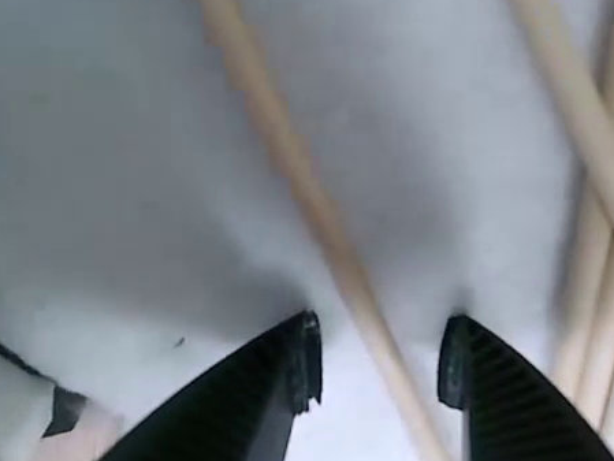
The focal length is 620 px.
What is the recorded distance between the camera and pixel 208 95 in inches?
4.40

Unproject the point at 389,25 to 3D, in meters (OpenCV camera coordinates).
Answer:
(0.014, -0.036, 0.108)

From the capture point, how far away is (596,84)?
0.373ft

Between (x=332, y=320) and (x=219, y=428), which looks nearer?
(x=219, y=428)

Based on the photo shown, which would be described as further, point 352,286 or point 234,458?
point 352,286

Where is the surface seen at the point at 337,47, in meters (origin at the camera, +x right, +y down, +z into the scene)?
(0.005, -0.032, 0.109)

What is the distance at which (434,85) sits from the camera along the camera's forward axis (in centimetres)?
11.3

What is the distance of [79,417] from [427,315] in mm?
81

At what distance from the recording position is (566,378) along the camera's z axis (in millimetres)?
142

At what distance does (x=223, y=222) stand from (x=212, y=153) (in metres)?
0.014

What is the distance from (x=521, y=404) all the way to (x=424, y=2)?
0.069 metres

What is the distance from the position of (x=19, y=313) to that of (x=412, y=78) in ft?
0.298

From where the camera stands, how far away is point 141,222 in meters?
0.121

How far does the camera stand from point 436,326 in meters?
0.136

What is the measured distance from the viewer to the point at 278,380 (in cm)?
10.9

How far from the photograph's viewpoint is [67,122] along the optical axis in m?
0.112

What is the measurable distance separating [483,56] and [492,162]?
20 mm

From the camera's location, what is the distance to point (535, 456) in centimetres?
8.8

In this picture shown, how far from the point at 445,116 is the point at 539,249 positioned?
0.037 metres

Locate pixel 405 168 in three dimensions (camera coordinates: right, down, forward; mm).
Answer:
(19, -12, 119)
